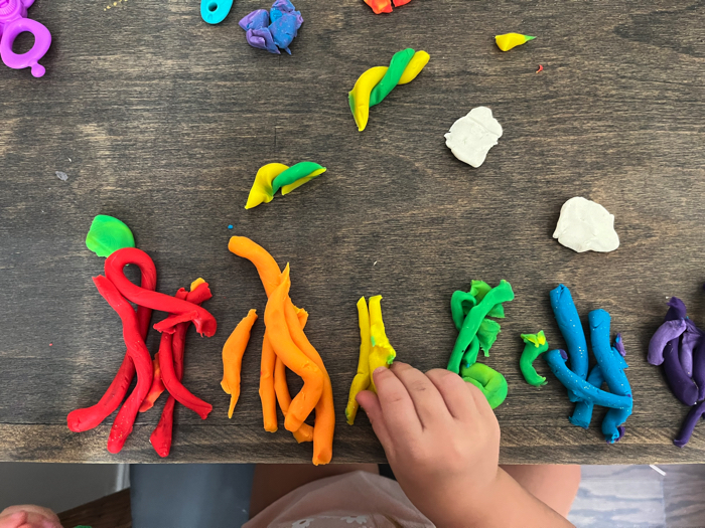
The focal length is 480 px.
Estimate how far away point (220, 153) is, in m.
0.28
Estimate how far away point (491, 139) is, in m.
0.27
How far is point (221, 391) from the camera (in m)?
0.25
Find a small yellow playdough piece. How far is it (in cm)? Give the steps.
Location: (362, 362)
Opposite edges: (351, 424), (364, 298)
Apparent size = √((364 − 351)² + (424 − 298)²) = 127 px
Real size ≈ 6.7 cm
Distance = focal length × real size / apparent size = 480 × 6.7 / 127 = 25.3 cm
